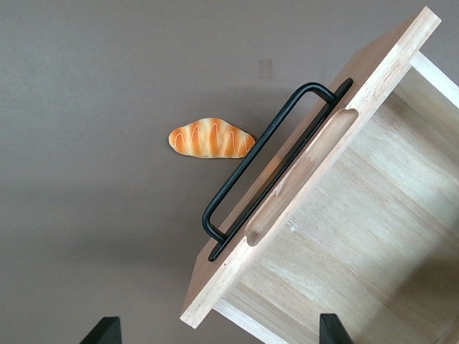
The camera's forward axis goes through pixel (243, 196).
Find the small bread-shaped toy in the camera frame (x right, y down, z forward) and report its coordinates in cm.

(-5.3, -9.2, 52.0)

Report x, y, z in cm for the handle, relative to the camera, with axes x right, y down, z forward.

(7.6, -8.3, 28.8)

